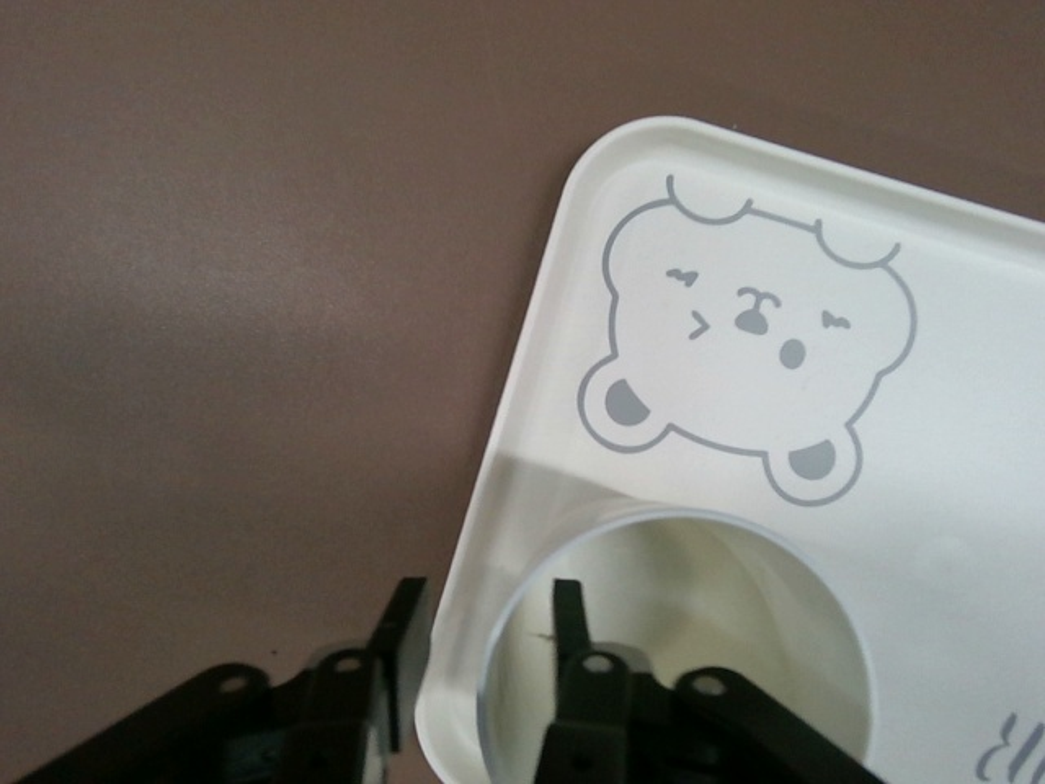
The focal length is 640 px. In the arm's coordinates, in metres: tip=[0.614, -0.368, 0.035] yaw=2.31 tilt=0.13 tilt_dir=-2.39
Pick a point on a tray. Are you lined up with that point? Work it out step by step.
Tray: at (916, 296)
Spot straight below the gripper: (487, 638)
Offset right in the image ≈ 0.137 m
Offset up in the image ≈ 0.093 m
Image right, in the arm's axes = (cos(yaw), sin(yaw)) = (cos(2.31), sin(2.31)) = (-0.674, 0.739)
Image up, in the arm's axes = (-sin(yaw), cos(yaw)) = (-0.739, -0.674)
Move = offset right * image right + offset up * image up = 0.137 * (-0.674, 0.739) + 0.093 * (-0.739, -0.674) = (-0.161, 0.039) m
Target = tip + move = (0.614, -0.368) + (-0.161, 0.039) = (0.453, -0.329) m
Length of the move = sqrt((-0.161)^2 + 0.039^2) = 0.166 m
Lined up (within 0.02 m)? 0.166 >= 0.02, so no
